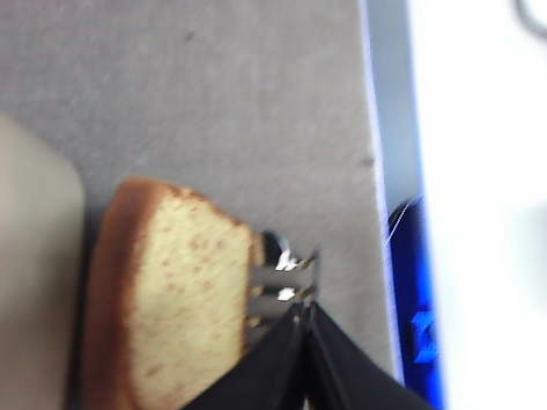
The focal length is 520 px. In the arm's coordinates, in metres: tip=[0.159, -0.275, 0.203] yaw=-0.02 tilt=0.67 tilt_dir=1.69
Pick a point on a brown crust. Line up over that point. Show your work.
Brown crust: pixel (106, 390)
Where the gripper would land: (341, 353)
Error right in the image ~ -0.086 m
Error up in the image ~ -0.018 m
Image right, in the arm's axes = (cos(yaw), sin(yaw)) = (cos(-0.02), sin(-0.02)) = (1.000, -0.020)
Image up, in the arm's axes = (-sin(yaw), cos(yaw)) = (0.020, 1.000)
Move = error right * image right + error up * image up = -0.086 * (1.000, -0.020) + (-0.018) * (0.020, 1.000) = (-0.086, -0.016) m
Target = tip + move = (0.159, -0.275) + (-0.086, -0.016) = (0.073, -0.291) m
Distance to move = sqrt((-0.086)**2 + (-0.016)**2) = 0.087 m
Lined up before the move (within 0.02 m)? 0.087 >= 0.02, so no
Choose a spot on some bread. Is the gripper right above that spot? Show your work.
Bread: pixel (165, 307)
Where the gripper would land: (341, 353)
Error right in the image ~ -0.070 m
Error up in the image ~ 0.016 m
Image right, in the arm's axes = (cos(yaw), sin(yaw)) = (cos(-0.02), sin(-0.02)) = (1.000, -0.020)
Image up, in the arm's axes = (-sin(yaw), cos(yaw)) = (0.020, 1.000)
Move = error right * image right + error up * image up = -0.070 * (1.000, -0.020) + 0.016 * (0.020, 1.000) = (-0.070, 0.017) m
Target = tip + move = (0.159, -0.275) + (-0.070, 0.017) = (0.089, -0.258) m
Distance to move = sqrt((-0.070)**2 + 0.017**2) = 0.072 m
Lined up (within 0.02 m)? 0.072 >= 0.02, so no
